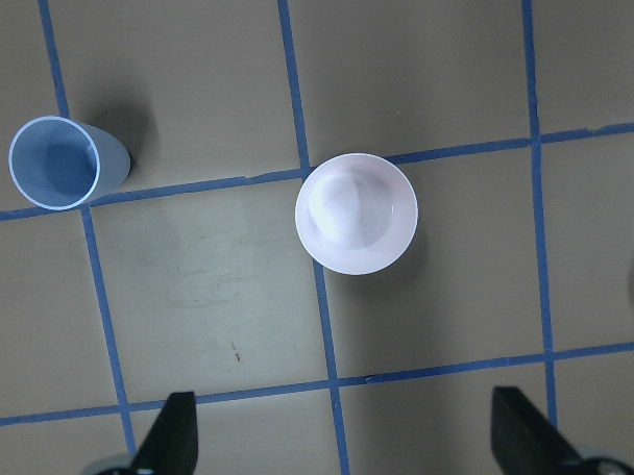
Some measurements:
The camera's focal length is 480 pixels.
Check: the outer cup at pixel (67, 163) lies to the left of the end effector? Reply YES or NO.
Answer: YES
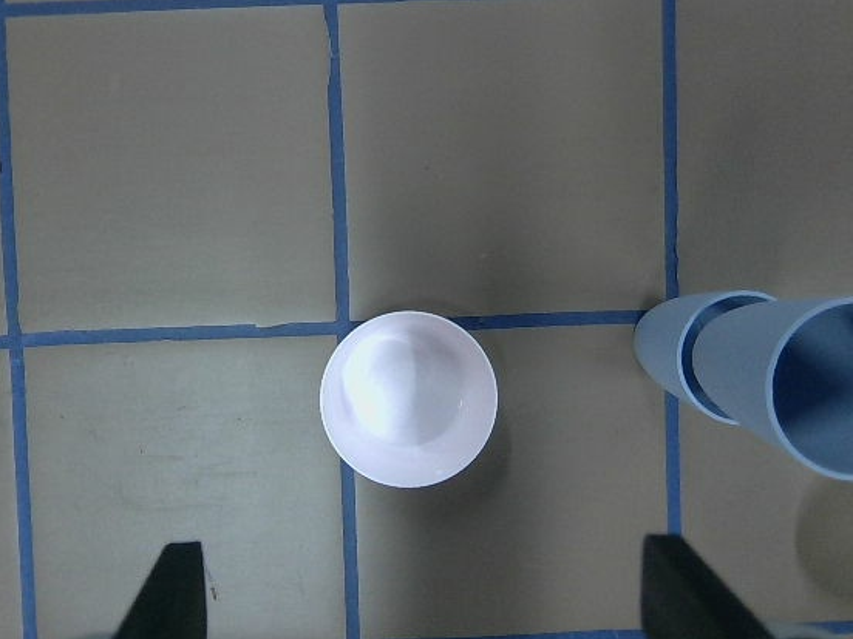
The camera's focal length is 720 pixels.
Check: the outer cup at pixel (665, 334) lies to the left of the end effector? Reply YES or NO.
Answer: NO
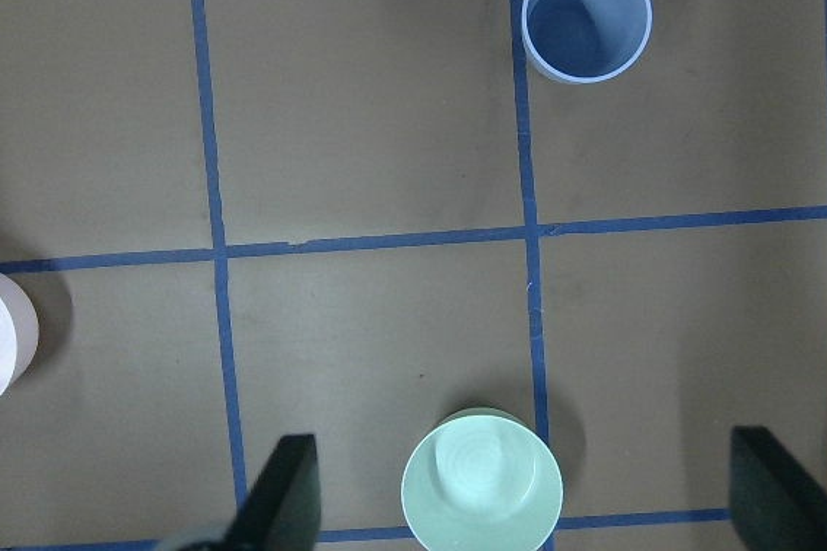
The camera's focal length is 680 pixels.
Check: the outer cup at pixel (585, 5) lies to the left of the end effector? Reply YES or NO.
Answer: NO
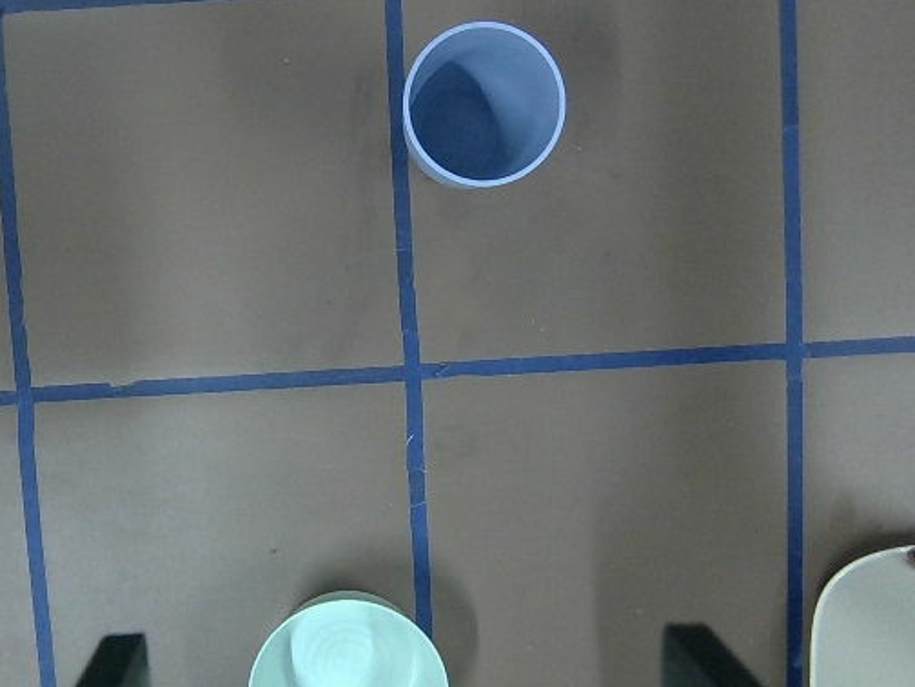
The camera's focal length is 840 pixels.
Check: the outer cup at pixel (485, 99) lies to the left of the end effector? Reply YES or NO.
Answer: NO
